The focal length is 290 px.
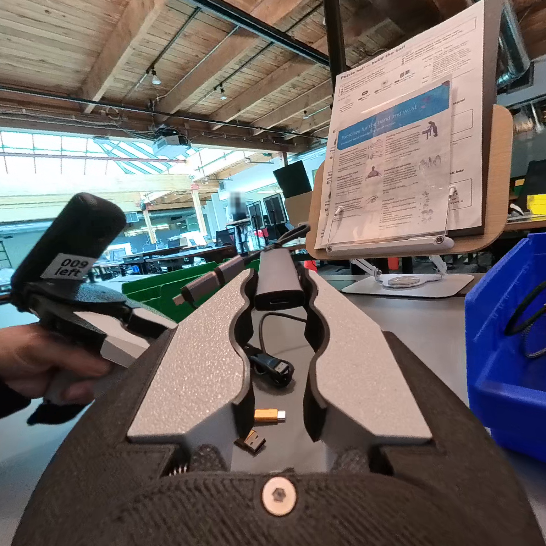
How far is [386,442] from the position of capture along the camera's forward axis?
59 millimetres

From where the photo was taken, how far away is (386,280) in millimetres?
635

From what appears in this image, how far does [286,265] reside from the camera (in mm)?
148

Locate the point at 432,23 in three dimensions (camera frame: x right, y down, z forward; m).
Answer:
(1.879, -2.868, 3.555)

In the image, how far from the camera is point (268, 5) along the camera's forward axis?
359.8cm

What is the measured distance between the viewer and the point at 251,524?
43 mm

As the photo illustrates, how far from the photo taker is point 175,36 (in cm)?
397.1

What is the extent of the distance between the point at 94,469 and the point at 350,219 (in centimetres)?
55.7

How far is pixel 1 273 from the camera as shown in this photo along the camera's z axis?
16.388 feet

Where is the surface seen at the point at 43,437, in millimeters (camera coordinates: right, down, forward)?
(-229, 166, 279)

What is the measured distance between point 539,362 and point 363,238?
0.31m

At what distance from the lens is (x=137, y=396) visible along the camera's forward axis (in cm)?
6.9

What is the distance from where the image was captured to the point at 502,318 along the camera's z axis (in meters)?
0.21

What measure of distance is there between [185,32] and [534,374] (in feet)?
16.49

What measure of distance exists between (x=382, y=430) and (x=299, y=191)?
7.516 feet

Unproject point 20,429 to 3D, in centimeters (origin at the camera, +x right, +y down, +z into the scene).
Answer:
(-27.2, 17.0, 30.2)

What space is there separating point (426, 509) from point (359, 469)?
0.49 inches

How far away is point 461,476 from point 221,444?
5.3 cm
